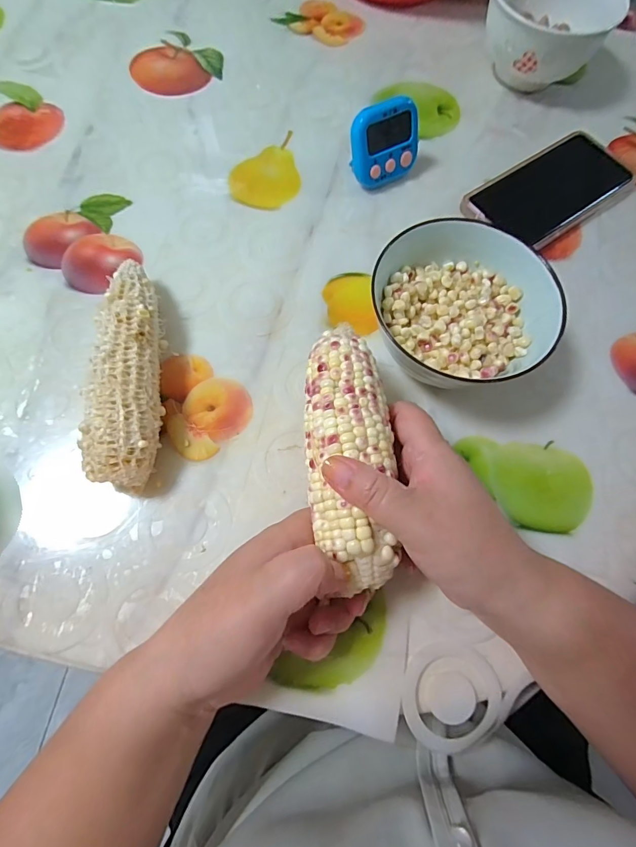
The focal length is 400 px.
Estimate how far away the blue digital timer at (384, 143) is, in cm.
35.4
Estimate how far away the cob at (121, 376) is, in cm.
28.0
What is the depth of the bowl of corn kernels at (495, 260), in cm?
29.3
